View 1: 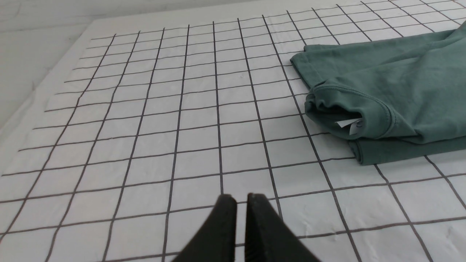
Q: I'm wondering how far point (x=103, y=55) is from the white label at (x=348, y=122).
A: About 43.9 cm.
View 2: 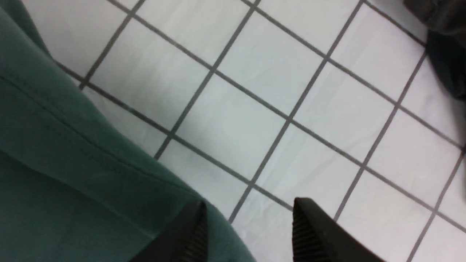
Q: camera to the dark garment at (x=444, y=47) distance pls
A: The depth is 19.0 cm.
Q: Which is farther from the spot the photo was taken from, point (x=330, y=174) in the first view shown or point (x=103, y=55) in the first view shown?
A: The more distant is point (x=103, y=55) in the first view shown.
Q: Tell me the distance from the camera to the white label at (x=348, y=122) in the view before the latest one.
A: 28.2 cm, roughly.
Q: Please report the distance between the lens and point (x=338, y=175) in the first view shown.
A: 29.4 cm.
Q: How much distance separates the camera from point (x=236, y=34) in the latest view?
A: 17.1 cm or so.
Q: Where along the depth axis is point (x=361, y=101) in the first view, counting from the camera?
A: The depth is 28.6 cm.
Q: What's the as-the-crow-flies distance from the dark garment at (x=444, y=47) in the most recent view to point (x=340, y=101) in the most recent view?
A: Around 7.2 cm.
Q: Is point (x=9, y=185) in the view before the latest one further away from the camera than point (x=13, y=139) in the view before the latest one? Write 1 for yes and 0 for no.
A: 0
